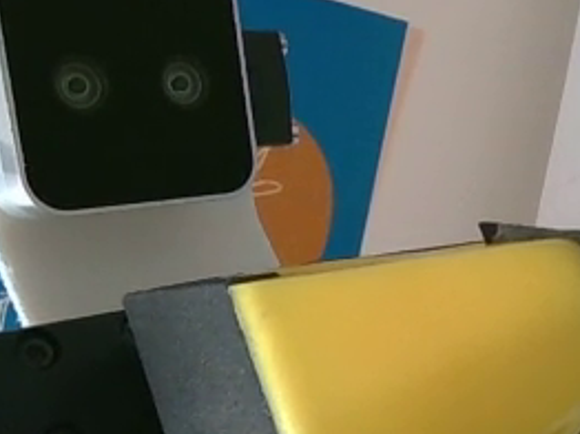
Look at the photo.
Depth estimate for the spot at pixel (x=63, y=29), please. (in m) about 0.151 meters
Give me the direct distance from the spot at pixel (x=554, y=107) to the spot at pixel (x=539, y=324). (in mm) about 755 millimeters
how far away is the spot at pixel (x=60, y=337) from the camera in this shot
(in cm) about 13.8 centimeters
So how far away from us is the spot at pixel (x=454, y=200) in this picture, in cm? about 78.3 centimeters
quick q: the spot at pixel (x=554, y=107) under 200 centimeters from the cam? yes
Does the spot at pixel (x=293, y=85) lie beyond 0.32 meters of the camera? yes
